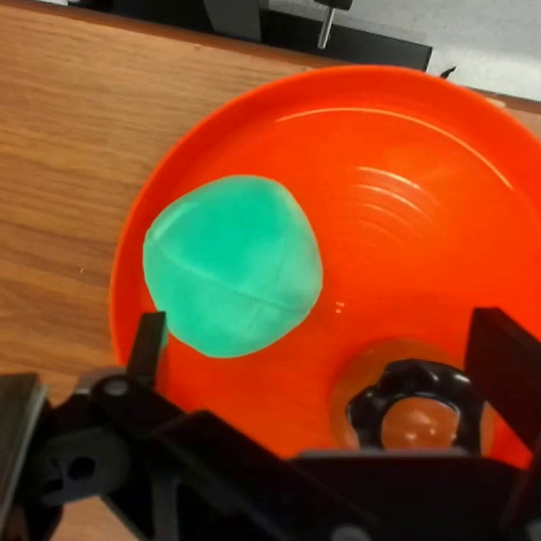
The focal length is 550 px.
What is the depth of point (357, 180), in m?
0.223
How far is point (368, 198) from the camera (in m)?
0.224
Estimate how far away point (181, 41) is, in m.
0.225
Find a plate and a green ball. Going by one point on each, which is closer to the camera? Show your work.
Plate: at (469, 248), depth: about 22.2 cm
Green ball: at (231, 262), depth: about 18.2 cm
Compare the depths: 18.2 < 22.2
Closer: green ball
